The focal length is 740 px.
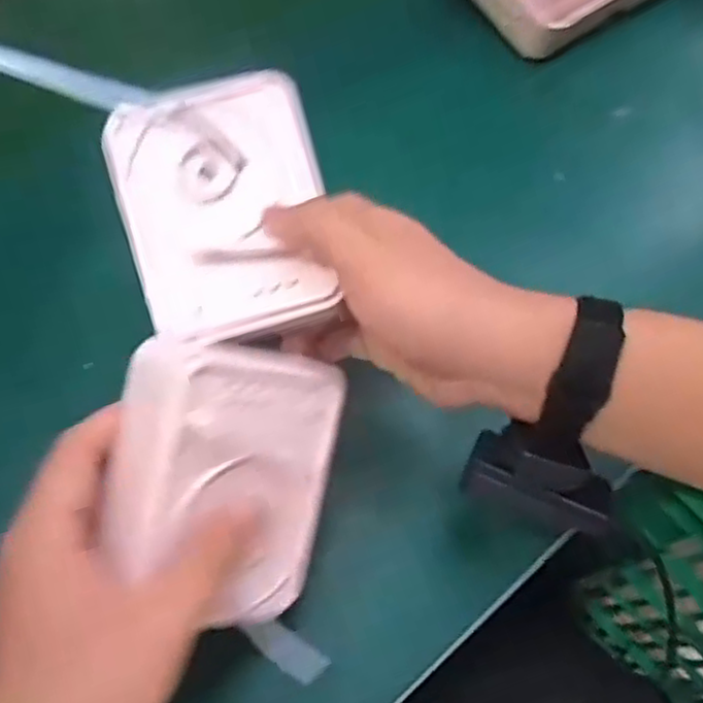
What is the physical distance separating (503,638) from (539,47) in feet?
1.685

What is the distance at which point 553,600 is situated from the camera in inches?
26.41

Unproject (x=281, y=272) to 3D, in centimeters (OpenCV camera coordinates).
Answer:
(-3.5, -3.9, 36.7)

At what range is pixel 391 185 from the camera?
887mm

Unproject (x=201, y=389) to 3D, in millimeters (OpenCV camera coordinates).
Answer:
(-64, 16, 312)

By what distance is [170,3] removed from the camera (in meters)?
0.886

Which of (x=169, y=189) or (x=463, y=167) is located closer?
(x=169, y=189)

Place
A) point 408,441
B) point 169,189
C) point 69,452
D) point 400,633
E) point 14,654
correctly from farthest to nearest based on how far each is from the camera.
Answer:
point 408,441 > point 400,633 > point 169,189 > point 69,452 > point 14,654

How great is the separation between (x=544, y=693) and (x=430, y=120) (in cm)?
60.5

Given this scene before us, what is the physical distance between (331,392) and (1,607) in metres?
0.171

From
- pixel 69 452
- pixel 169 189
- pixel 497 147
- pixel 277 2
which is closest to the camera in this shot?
pixel 69 452

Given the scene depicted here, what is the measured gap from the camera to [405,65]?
84.1 cm

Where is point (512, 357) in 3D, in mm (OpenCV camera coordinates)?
(74, 3, 337)

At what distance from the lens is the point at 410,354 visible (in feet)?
1.141

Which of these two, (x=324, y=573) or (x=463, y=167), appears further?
(x=463, y=167)

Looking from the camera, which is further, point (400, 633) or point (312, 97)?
point (312, 97)

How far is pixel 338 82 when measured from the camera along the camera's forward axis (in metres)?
0.884

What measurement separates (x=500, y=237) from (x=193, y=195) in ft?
1.747

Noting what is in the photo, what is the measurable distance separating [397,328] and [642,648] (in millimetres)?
423

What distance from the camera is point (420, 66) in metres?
0.830

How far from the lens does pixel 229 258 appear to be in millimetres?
366

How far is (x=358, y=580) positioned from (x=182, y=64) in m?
0.708

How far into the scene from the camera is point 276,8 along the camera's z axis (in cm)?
88.2
